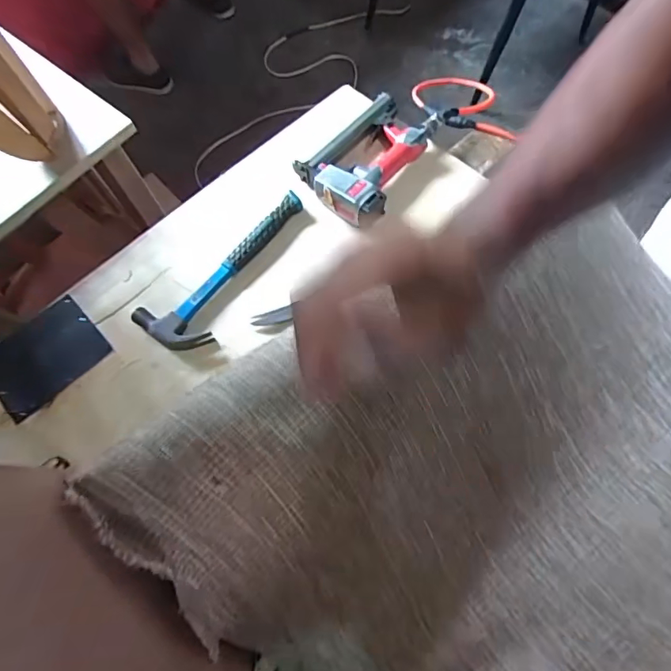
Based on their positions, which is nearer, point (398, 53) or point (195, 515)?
point (195, 515)

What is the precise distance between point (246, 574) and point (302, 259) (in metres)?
0.407

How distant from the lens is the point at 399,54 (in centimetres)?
159.5

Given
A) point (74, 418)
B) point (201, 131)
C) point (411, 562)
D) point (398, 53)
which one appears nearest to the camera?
point (411, 562)

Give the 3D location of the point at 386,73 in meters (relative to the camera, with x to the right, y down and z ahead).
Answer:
(0.168, -0.863, 1.579)

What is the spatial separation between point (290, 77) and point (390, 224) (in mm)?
1146

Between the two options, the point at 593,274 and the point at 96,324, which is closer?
the point at 593,274

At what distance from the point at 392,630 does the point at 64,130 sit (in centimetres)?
73.5

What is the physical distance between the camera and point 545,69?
147.7cm

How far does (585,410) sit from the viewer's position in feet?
1.326

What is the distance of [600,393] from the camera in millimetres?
409

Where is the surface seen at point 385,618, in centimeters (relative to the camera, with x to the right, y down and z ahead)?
(3.9, 22.0, 37.4)

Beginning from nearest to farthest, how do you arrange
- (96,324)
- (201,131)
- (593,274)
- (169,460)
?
(169,460), (593,274), (96,324), (201,131)

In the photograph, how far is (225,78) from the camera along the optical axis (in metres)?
1.471

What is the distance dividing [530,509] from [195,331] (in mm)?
420

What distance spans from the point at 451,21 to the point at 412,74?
0.256m

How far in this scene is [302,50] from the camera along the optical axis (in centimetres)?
158.8

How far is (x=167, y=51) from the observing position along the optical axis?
1845mm

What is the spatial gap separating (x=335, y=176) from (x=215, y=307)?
9.33 inches

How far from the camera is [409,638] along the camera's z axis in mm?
372

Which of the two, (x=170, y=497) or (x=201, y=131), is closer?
(x=170, y=497)

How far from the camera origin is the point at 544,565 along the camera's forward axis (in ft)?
1.234

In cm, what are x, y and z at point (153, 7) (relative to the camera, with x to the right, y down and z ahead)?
(-62.7, -113.3, 165.7)
